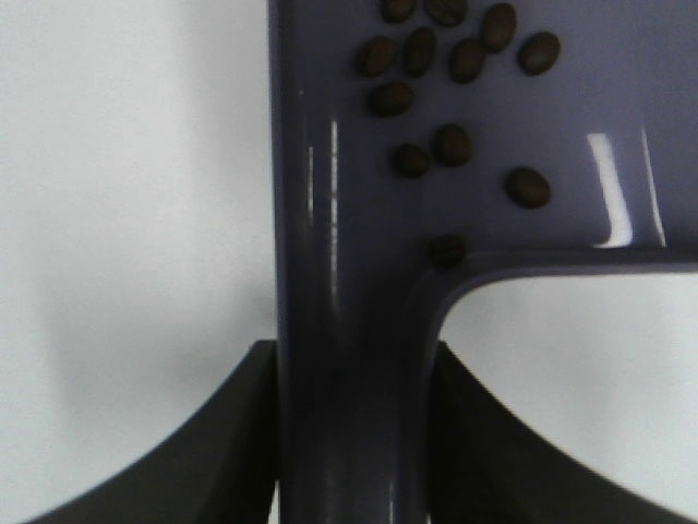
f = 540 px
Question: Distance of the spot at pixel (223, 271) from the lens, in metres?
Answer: 0.15

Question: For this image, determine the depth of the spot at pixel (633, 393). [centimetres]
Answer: 16

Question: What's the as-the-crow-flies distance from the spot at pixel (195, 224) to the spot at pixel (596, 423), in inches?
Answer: 5

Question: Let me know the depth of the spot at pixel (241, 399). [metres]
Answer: 0.09

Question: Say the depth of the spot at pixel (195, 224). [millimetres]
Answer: 151

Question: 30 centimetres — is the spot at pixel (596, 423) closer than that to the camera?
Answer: yes

